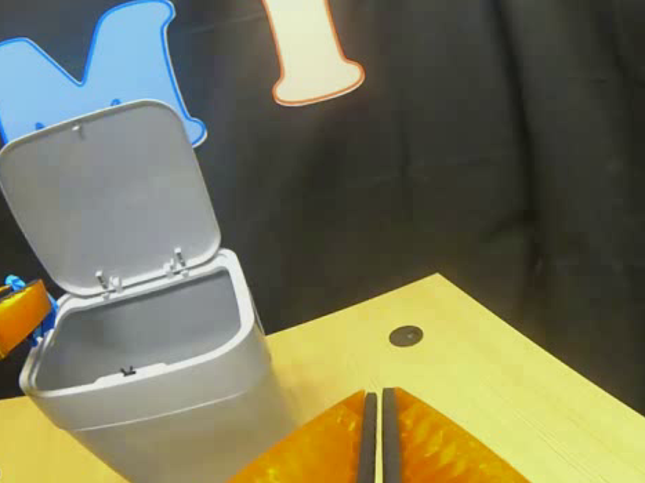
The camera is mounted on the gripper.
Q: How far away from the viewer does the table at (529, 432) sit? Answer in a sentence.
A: From the viewpoint of this photo, the table at (529, 432) is 444 millimetres away.
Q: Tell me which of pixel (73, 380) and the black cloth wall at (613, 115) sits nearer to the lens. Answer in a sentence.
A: Of the black cloth wall at (613, 115) and pixel (73, 380), the one nearer the lens is pixel (73, 380).
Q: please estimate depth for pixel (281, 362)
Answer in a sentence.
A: From the viewpoint of this photo, pixel (281, 362) is 703 millimetres away.
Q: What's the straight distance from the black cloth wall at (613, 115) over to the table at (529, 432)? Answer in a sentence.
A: The real-world distance between the black cloth wall at (613, 115) and the table at (529, 432) is approximately 602 millimetres.
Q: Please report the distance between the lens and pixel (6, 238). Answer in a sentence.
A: In this image, the depth of pixel (6, 238) is roughly 614 millimetres.
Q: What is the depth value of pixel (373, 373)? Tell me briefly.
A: The camera sees pixel (373, 373) at a depth of 630 millimetres.
